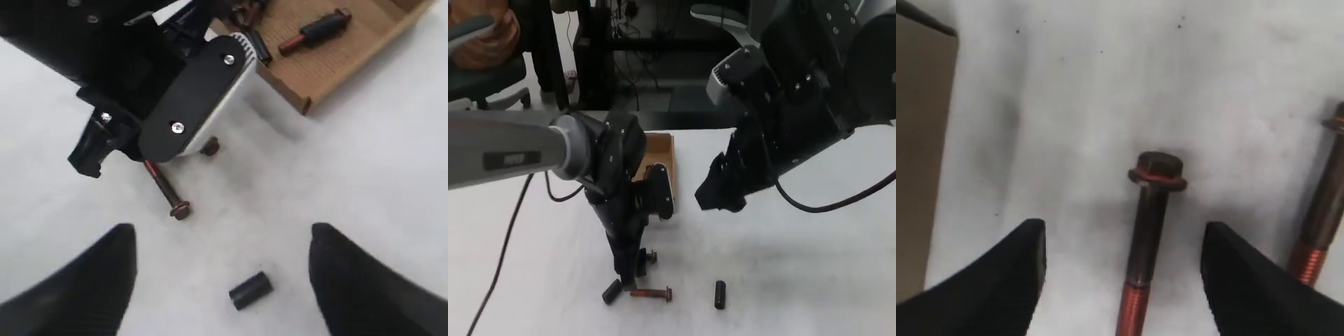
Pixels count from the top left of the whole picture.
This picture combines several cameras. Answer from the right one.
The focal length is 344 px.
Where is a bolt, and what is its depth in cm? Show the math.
Pixel: (1151, 210)
Opposite edges: (1146, 307), (1159, 152)
Span in pixels = sqrt((1159 - 1146)^2 + (307 - 152)^2) = 156 px
Physical span: about 5.8 cm
Distance = focal length * physical span / span in pixels = 344 * 5.8 / 156 = 12.8 cm
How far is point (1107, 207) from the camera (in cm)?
13.4
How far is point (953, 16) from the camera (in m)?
0.14
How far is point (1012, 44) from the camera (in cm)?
13.5
